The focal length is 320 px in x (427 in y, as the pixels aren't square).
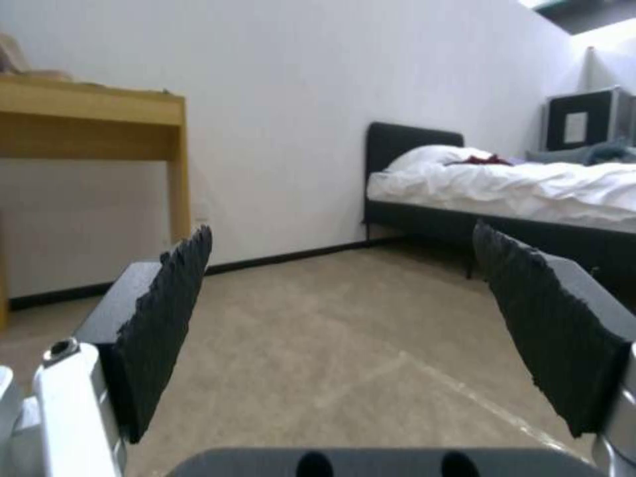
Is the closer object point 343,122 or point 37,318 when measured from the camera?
point 37,318

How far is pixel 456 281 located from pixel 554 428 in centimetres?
118.9

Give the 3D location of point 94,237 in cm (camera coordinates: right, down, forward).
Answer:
(-122.5, 0.4, 174.4)

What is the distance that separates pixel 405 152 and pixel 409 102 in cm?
37.1

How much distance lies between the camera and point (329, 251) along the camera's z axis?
2.647 meters

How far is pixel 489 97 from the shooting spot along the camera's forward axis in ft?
12.614

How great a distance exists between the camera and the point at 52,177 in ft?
5.339

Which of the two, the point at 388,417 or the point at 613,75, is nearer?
the point at 388,417

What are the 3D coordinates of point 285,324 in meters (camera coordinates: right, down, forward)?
(-0.156, 0.300, 1.464)

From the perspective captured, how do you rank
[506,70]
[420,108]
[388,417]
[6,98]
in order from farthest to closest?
1. [506,70]
2. [420,108]
3. [6,98]
4. [388,417]

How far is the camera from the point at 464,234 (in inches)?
84.29

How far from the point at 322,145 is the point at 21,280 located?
190.5 cm

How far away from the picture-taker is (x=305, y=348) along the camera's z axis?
128.2cm

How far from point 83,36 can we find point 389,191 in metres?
2.087

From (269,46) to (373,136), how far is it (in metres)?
1.057

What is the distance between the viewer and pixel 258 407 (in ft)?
3.144

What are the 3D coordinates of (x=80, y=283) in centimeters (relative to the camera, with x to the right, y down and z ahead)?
(-128.1, 19.1, 171.7)

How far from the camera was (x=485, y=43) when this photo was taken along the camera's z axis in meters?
3.695

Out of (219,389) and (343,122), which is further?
(343,122)

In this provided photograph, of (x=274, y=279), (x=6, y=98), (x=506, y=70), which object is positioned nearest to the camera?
(x=6, y=98)

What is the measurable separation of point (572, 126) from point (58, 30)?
5.552 m

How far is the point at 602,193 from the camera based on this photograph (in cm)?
152.9

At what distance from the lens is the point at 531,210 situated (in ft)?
5.830
